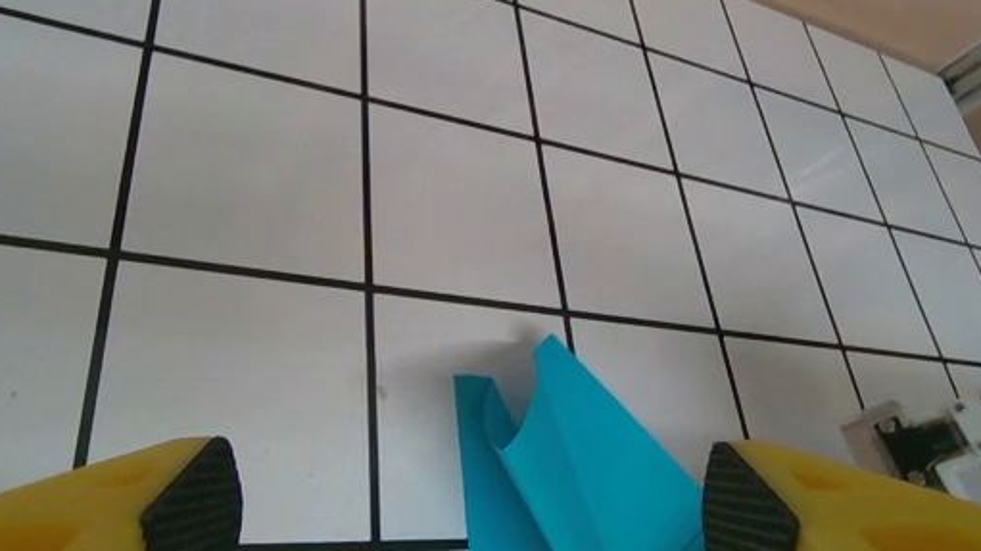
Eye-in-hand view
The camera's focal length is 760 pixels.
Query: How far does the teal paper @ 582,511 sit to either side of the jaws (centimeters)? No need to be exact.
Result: 5 centimeters to the right to line up with the teal paper @ 582,511.
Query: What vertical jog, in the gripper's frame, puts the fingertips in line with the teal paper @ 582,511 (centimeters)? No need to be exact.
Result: The TCP, moving up or down in the gripper's own frame to center on the teal paper @ 582,511, needs to go 17 centimeters down.
